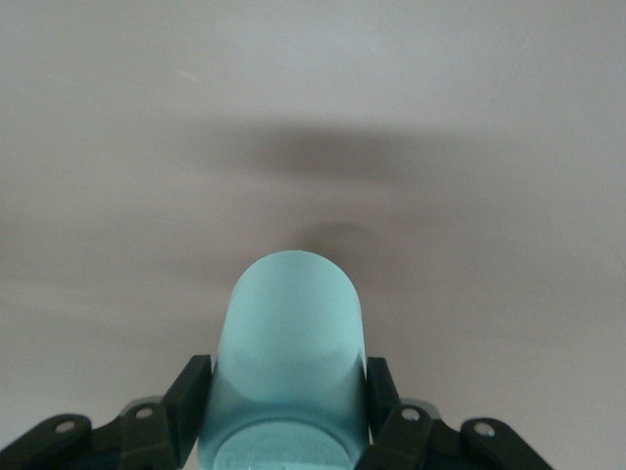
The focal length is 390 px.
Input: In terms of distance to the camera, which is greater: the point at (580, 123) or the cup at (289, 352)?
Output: The point at (580, 123).
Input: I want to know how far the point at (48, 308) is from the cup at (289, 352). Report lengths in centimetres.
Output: 28.2 cm.
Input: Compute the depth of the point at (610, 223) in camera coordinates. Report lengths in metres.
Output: 0.270 m.
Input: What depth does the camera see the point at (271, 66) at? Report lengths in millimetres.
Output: 248 mm.
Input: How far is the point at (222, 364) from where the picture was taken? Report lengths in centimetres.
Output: 13.9 cm.
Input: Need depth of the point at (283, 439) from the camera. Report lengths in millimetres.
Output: 115 mm.
